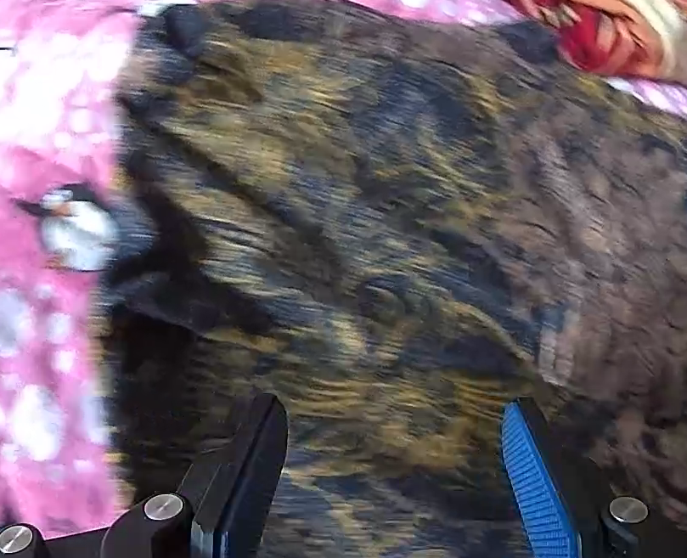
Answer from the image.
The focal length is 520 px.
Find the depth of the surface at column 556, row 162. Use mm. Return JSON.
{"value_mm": 219}

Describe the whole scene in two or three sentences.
A wrist camera looks down at a rumpled, dark patterned cloth that fills most of the view. Under it is a pink fabric with pale spots and a penguin print on the left, and a red and orange cloth sits at the top right. Black gripper fingers reach in from the bottom, with a ribbed blue pad showing on the right one.

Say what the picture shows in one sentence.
A gripper is poised over a crumpled dark blue, brown and mustard patterned cloth lying on pink fabric with white spots.

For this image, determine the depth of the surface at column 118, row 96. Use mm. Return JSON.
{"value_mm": 194}

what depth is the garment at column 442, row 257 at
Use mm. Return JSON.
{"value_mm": 199}

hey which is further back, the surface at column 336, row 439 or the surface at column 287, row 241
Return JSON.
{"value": "surface at column 287, row 241"}

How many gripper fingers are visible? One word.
Two

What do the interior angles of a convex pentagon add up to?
540 degrees

